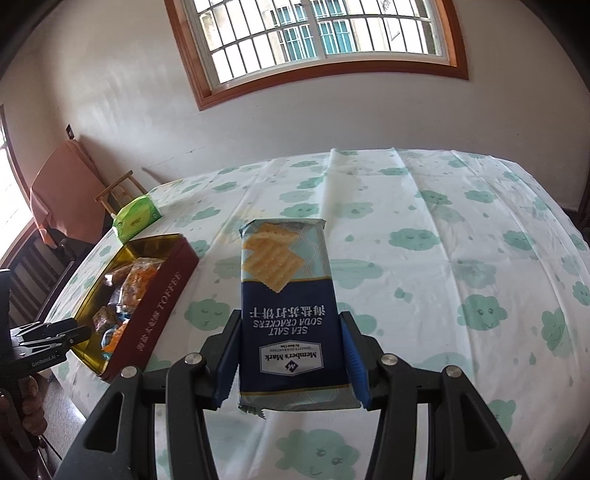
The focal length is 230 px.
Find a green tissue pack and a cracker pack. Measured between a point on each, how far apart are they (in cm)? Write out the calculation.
Green tissue pack: pixel (140, 212), depth ≈ 47.2 cm
Cracker pack: pixel (291, 355), depth ≈ 10.0 cm
Gap in the image plane ≈ 41.0 cm
Depth gap = 47.2 − 10.0 = 37.2 cm
Straight-line distance = √(gap in the image plane² + depth gap²) = √(41.0² + 37.2²) = 55.4 cm
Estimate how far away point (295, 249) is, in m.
0.14
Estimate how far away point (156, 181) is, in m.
1.58
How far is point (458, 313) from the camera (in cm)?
17.6
